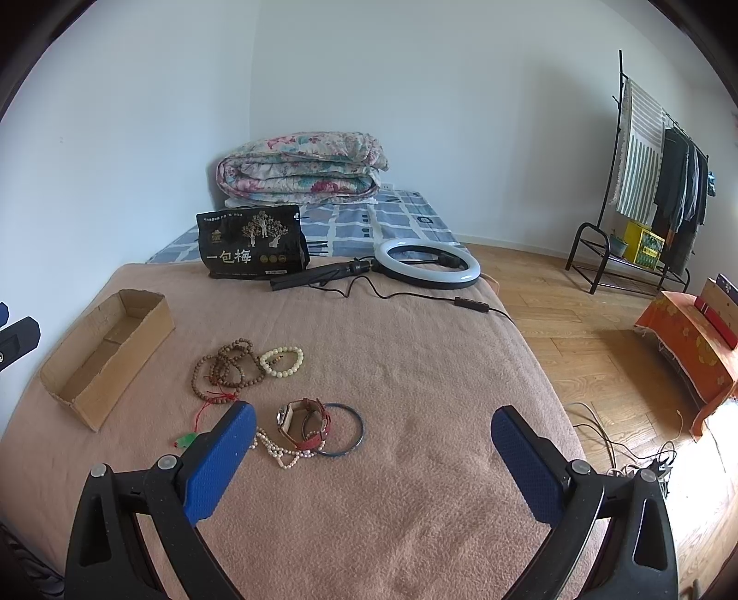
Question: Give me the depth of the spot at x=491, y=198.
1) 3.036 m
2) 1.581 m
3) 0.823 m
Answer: 2

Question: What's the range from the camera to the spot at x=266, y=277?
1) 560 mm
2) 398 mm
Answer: 1

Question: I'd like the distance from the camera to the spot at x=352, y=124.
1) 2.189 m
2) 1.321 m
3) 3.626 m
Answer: 2

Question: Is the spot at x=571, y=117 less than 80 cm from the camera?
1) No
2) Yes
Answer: 1

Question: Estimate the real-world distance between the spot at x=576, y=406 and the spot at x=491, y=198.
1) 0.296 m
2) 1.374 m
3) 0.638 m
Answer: 2

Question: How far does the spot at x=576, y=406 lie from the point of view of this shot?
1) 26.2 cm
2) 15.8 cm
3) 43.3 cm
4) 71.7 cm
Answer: 4

